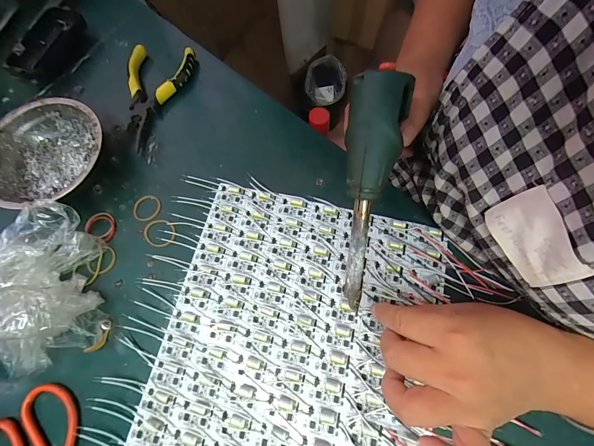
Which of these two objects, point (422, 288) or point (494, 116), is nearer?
point (494, 116)

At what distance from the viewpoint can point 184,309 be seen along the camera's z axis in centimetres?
26.5

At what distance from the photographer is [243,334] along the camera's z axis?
0.254 m

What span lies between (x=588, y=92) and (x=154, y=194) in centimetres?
35.3

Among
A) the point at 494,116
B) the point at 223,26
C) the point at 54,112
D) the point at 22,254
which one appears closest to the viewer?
the point at 494,116

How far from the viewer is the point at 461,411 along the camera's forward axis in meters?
0.168

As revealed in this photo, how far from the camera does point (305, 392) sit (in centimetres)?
23.7

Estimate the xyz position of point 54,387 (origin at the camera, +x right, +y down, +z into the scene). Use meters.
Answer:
(-0.215, 0.146, 0.245)

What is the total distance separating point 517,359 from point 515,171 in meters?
0.118

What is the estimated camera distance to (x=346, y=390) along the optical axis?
23.7 centimetres

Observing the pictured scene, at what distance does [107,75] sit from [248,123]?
0.206 metres

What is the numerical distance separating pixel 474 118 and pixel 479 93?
0.050ft

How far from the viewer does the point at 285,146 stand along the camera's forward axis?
319 mm

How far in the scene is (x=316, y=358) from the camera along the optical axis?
0.246 meters

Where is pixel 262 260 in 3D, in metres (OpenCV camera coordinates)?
(-0.035, 0.038, 0.277)

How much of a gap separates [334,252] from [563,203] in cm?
17.0

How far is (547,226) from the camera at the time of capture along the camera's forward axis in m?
0.169

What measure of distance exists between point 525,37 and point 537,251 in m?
0.127

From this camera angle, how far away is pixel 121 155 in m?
0.323

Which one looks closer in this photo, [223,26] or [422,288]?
[422,288]

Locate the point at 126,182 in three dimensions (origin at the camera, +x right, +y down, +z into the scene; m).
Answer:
(-0.192, -0.046, 0.312)

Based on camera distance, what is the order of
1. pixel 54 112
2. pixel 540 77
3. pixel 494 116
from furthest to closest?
pixel 54 112 → pixel 494 116 → pixel 540 77

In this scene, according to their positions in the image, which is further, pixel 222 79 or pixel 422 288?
pixel 222 79
